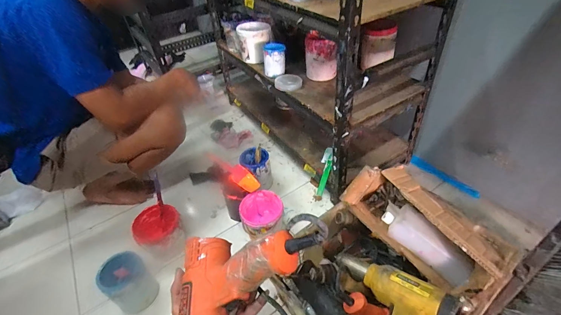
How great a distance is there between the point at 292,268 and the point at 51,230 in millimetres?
1010

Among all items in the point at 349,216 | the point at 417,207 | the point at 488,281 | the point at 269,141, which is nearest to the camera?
the point at 488,281

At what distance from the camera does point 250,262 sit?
31.4 centimetres

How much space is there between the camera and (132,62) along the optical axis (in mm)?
1710

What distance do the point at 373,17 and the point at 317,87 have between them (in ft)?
1.086

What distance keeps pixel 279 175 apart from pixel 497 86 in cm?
72.4

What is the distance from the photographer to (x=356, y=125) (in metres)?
0.752

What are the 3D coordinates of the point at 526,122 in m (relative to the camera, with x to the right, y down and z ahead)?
(0.686, -0.098, 0.795)

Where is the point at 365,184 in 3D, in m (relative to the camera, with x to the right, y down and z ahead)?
(0.205, 0.065, 0.688)

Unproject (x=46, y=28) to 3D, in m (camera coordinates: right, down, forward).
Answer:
(-0.524, -0.288, 0.636)

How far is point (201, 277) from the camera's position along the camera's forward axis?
0.360m

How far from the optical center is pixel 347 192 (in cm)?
70.4

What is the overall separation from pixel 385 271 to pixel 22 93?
937mm

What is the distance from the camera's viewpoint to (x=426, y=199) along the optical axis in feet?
2.182

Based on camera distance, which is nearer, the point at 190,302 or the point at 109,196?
the point at 190,302

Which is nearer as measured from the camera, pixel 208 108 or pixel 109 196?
pixel 109 196

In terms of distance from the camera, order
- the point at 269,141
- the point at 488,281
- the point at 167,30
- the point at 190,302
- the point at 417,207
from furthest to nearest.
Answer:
1. the point at 167,30
2. the point at 269,141
3. the point at 417,207
4. the point at 488,281
5. the point at 190,302

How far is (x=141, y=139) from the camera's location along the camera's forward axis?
798 millimetres

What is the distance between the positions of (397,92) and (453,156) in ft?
1.021

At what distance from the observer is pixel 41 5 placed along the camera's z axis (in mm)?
610

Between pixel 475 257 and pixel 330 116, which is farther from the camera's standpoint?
pixel 330 116

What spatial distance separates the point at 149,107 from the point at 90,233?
1.630 ft

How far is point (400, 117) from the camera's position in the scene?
1.032 metres
